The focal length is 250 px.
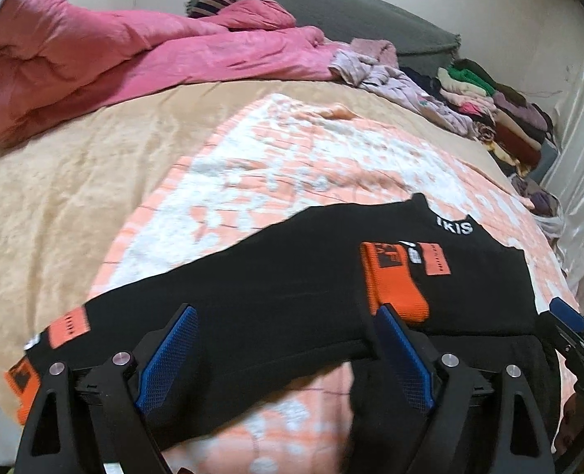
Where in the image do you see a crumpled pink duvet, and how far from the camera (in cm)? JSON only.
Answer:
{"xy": [121, 58], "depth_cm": 39.9}

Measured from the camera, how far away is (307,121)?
17.40 inches

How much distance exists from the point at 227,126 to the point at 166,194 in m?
0.189

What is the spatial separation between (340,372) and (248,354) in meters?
0.076

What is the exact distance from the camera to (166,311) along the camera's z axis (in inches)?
6.62

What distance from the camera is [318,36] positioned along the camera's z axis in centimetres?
119.2

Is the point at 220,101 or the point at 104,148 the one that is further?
the point at 220,101

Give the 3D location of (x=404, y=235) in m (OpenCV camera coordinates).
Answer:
(0.133, -0.002, 0.280)

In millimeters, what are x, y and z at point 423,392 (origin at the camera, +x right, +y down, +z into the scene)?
(40, 47, 58)

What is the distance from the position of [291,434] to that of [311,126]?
456 mm

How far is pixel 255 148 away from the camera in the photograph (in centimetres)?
36.1

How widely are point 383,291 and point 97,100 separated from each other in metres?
0.696

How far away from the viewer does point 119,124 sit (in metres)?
0.366

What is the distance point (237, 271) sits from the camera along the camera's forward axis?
209 mm

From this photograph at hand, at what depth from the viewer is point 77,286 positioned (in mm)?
166

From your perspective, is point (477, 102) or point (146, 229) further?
point (477, 102)

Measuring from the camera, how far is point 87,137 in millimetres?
325

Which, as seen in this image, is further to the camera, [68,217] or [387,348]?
[68,217]
